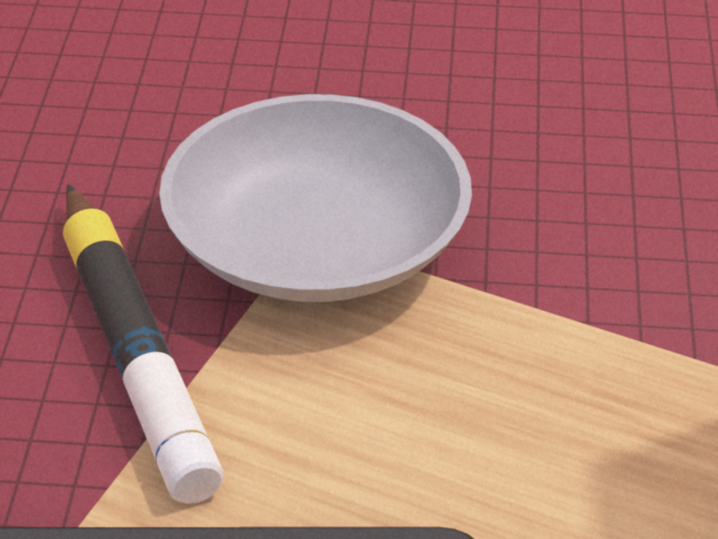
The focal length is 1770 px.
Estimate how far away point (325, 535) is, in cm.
39.4
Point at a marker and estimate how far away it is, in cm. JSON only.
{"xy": [141, 355], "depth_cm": 43.0}
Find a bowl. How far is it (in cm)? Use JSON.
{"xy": [315, 196], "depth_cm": 49.1}
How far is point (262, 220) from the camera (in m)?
0.48
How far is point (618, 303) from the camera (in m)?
0.47
